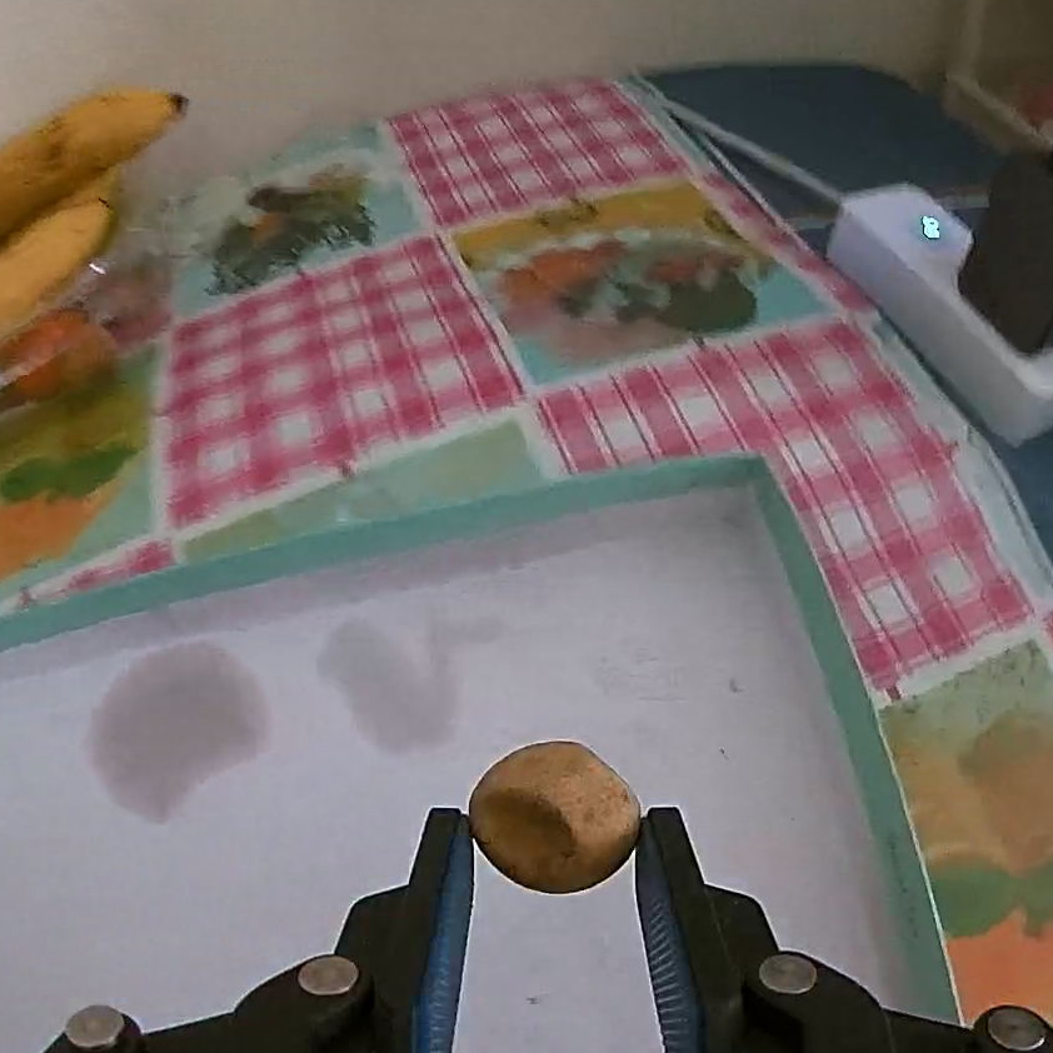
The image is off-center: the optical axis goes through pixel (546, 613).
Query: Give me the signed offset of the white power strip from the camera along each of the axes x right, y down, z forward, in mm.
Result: [148, -116, 225]
